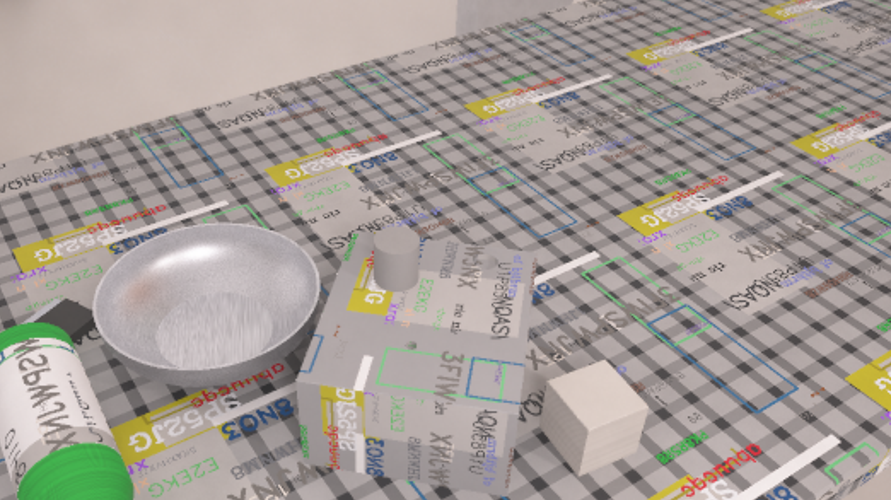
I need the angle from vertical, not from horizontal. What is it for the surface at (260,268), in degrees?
52
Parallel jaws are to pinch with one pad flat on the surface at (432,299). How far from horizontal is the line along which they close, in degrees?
90
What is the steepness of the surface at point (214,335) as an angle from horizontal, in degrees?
0
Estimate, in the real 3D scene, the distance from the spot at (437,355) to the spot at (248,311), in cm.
17
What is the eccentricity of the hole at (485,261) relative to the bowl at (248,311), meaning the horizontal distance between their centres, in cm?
17
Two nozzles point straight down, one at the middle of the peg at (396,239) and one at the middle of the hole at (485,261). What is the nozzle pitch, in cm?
6
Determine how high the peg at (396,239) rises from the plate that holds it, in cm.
3
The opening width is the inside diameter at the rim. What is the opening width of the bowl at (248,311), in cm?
14
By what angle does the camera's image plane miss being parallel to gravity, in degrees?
38
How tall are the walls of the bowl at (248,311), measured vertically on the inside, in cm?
4
